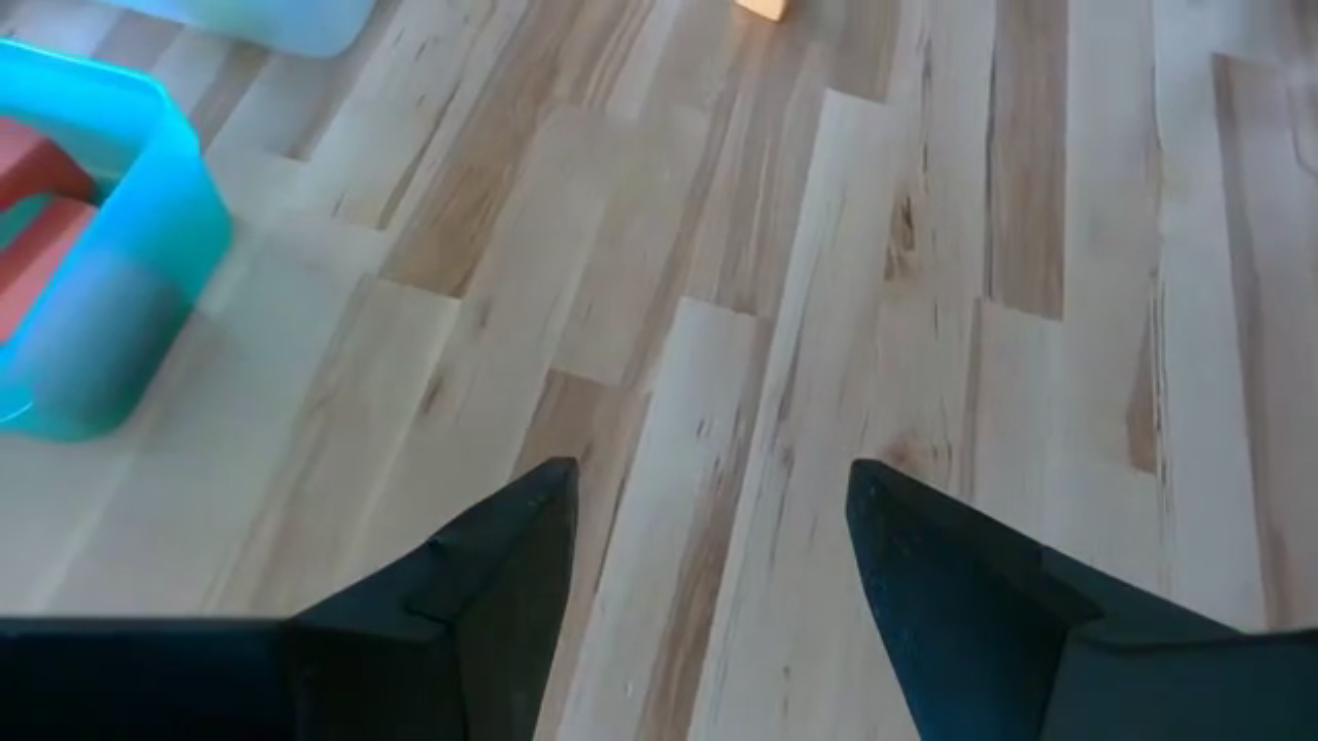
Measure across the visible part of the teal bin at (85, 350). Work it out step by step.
Real span ≈ 12.6 cm
Edges: (116, 68), (116, 425)
Span in the image = 425 - 68 = 357 px
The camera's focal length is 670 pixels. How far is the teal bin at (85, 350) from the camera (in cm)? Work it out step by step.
Distance from the camera = focal length * real span / span in the image = 670 * 12.6 / 357 = 23.6 cm
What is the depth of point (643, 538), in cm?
25.3
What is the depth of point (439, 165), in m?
0.305
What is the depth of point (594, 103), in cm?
32.9
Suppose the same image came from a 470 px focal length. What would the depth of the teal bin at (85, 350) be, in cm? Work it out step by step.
Distance from the camera = focal length * real span / span in the image = 470 * 12.6 / 357 = 16.6 cm
